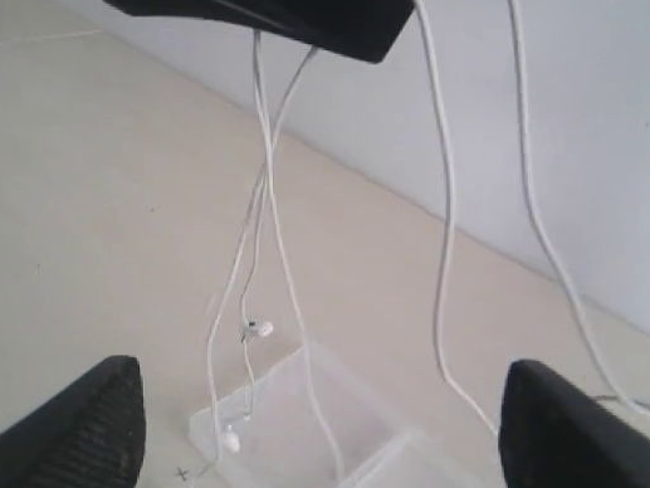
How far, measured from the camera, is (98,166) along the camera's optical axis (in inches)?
24.96

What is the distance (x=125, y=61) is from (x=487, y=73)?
53.6 centimetres

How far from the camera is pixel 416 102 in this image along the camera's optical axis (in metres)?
0.62

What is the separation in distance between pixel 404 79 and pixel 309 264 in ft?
0.70

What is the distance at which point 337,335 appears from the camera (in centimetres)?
49.1

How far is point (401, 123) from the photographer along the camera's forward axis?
64.0 cm

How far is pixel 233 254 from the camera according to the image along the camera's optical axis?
21.66 inches

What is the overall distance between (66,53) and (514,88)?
62.3 cm

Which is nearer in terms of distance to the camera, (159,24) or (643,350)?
(643,350)

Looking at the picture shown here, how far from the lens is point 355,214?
2.102 ft

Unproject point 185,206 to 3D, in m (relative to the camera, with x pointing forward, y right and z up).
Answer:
(0.599, -0.135, 0.036)

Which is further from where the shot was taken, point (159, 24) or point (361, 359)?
point (159, 24)

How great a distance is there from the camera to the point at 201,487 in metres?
0.37

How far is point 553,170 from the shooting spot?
552mm

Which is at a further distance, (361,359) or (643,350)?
(643,350)

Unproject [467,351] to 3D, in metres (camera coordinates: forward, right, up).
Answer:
(0.501, 0.114, -0.086)

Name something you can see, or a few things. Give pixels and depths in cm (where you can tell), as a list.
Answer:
- cable (268,176)
- case (280,462): 38.9 cm

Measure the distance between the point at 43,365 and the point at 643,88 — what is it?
0.48 meters
